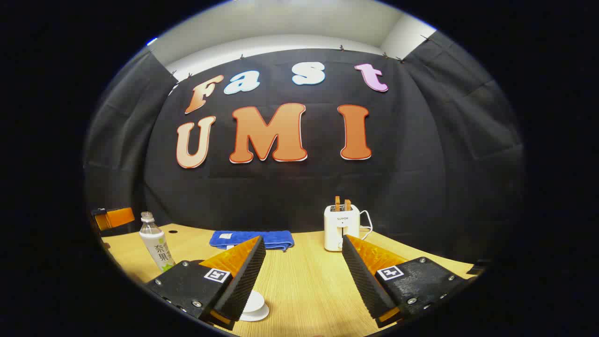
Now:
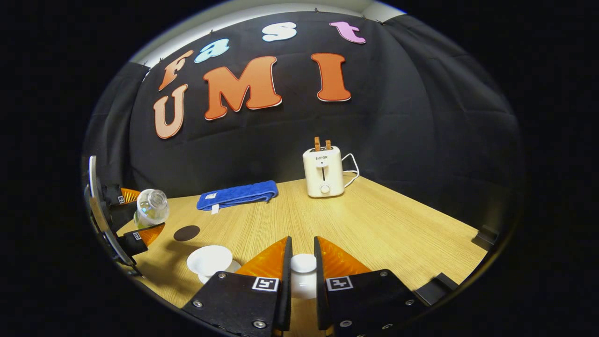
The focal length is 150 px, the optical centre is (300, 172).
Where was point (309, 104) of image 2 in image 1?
[332, 161]
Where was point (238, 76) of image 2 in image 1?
[267, 121]
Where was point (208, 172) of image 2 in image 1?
[224, 212]
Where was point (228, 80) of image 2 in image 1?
[257, 124]
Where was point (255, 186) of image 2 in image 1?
[271, 235]
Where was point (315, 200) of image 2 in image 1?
[331, 253]
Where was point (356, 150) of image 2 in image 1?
[371, 207]
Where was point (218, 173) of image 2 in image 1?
[234, 215]
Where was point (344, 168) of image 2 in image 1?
[360, 225]
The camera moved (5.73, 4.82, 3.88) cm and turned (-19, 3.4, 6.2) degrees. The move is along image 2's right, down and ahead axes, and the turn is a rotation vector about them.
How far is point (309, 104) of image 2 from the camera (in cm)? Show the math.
Same point in image 1: (332, 161)
Lens distortion: too large to triangulate
Depth by eye: about 67.0 cm
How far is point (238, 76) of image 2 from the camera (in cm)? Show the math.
Same point in image 1: (267, 121)
Lens distortion: too large to triangulate
Depth by eye: about 57.1 cm
